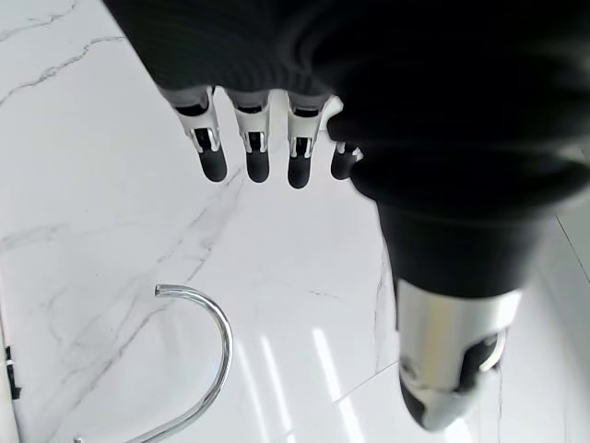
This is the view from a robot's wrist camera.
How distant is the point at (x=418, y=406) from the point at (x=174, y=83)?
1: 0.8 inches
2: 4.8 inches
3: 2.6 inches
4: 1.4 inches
2
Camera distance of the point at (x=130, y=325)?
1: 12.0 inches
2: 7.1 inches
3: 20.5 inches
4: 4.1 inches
3
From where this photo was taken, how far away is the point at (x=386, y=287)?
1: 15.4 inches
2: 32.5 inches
2
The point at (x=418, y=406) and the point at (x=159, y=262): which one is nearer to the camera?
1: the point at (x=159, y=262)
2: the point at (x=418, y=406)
2
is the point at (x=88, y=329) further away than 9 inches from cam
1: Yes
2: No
1
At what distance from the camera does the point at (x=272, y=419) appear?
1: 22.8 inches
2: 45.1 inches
1
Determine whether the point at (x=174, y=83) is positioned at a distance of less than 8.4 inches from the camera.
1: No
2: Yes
2
